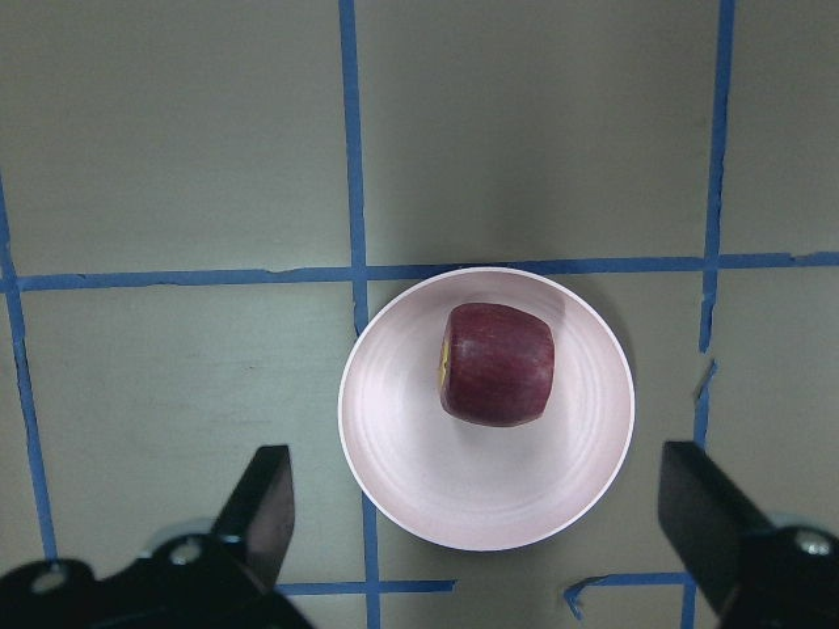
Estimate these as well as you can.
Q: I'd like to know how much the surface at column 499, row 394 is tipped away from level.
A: about 11 deg
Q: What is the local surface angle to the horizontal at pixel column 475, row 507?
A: about 24 deg
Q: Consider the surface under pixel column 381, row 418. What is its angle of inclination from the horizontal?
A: about 16 deg
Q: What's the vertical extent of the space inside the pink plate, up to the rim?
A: about 0.9 in
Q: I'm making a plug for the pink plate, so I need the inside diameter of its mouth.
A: about 7.4 in
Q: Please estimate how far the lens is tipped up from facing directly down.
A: about 11 deg
